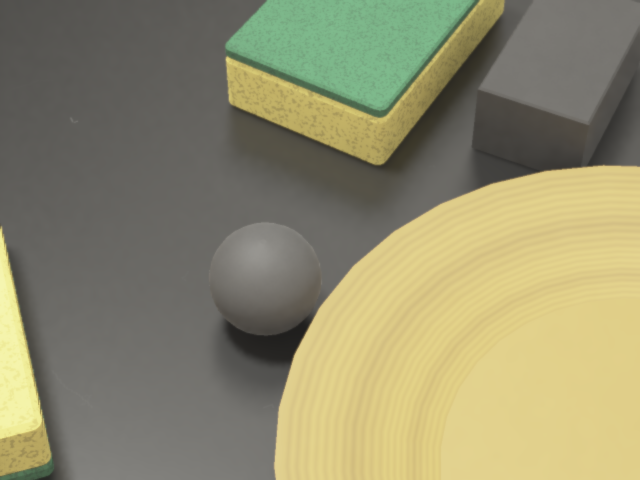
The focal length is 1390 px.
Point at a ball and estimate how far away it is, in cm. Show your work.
Location: (265, 278)
Edges: (209, 278), (321, 278)
Span in the image = 321 − 209 = 112 px
Physical span ≈ 3.9 cm
Distance = focal length × physical span / span in the image = 1390 × 3.9 / 112 = 48.4 cm
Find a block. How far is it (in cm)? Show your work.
Location: (558, 82)
Edges: (503, 48), (616, 106)
Span in the image = √((616 − 503)² + (106 − 48)²) = 127 px
Physical span ≈ 5.3 cm
Distance = focal length × physical span / span in the image = 1390 × 5.3 / 127 = 58.0 cm
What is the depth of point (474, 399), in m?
0.478
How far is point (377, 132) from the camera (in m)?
0.541
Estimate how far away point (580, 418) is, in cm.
47.3
